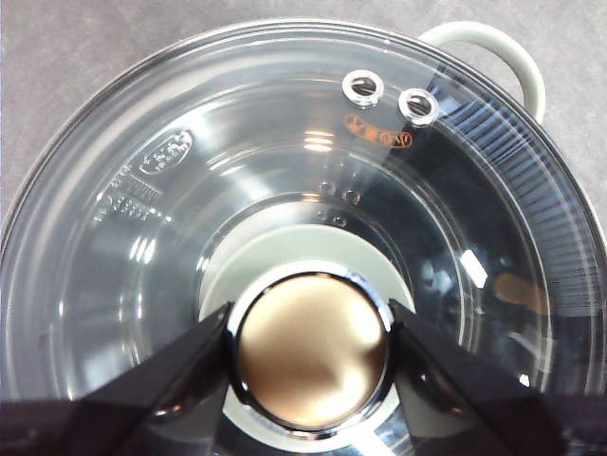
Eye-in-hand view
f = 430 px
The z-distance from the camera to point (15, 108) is 12.5 inches.
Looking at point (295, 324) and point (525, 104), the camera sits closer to point (295, 324).
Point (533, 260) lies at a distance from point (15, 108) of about 13.9 inches.
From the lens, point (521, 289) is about 7.6 inches away.
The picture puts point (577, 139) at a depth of 12.8 inches.
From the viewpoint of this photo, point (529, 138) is 7.1 inches away.
